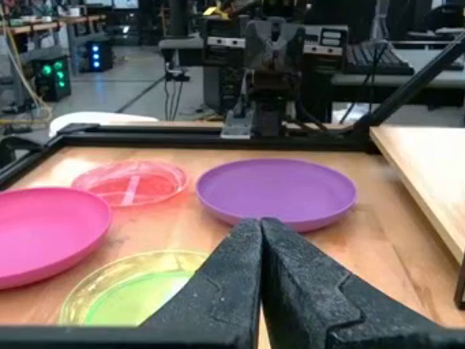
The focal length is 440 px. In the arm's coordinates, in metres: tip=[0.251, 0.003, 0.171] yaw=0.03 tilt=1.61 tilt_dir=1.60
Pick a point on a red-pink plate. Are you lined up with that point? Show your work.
Red-pink plate: pixel (15, 236)
Going straight down, the gripper lands: below the image
Error right in the image: about -0.236 m
Error up in the image: about 0.331 m
Image right, in the arm's axes = (cos(yaw), sin(yaw)) = (cos(0.03), sin(0.03)) = (1.000, 0.030)
Image up, in the arm's axes = (-sin(yaw), cos(yaw)) = (-0.030, 1.000)
Move = error right * image right + error up * image up = -0.236 * (1.000, 0.030) + 0.331 * (-0.030, 1.000) = (-0.246, 0.324) m
New position = tip + move = (0.251, 0.003) + (-0.246, 0.324) = (0.005, 0.327) m
Distance to move = sqrt((-0.246)^2 + 0.324^2) = 0.407 m
Lined up (within 0.02 m)? 0.407 >= 0.02, so no
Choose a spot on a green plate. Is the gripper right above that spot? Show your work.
Green plate: pixel (127, 288)
Going straight down, the gripper lands: below the image
Error right in the image: about -0.097 m
Error up in the image: about 0.242 m
Image right, in the arm's axes = (cos(yaw), sin(yaw)) = (cos(0.03), sin(0.03)) = (1.000, 0.030)
Image up, in the arm's axes = (-sin(yaw), cos(yaw)) = (-0.030, 1.000)
Move = error right * image right + error up * image up = -0.097 * (1.000, 0.030) + 0.242 * (-0.030, 1.000) = (-0.104, 0.239) m
New position = tip + move = (0.251, 0.003) + (-0.104, 0.239) = (0.147, 0.242) m
Distance to move = sqrt((-0.104)^2 + 0.239^2) = 0.261 m
Lined up (within 0.02 m)? 0.261 >= 0.02, so no
